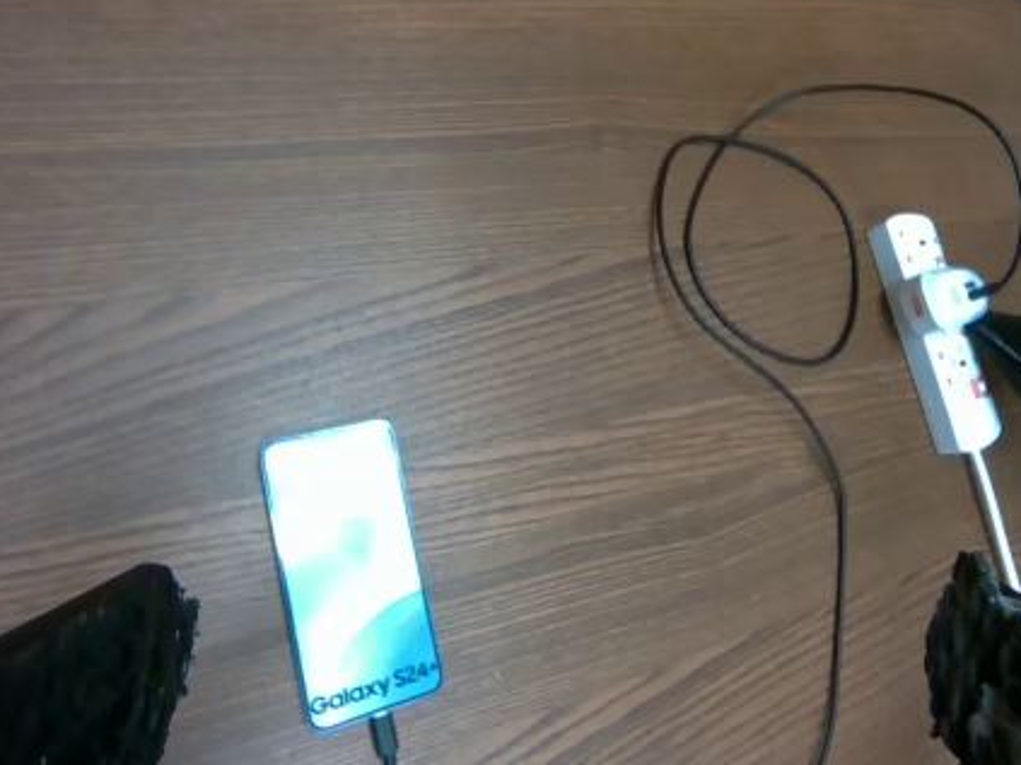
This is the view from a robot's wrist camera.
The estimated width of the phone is 3 inches.
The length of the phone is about 6 inches.
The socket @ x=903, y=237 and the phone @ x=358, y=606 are 21 inches apart.
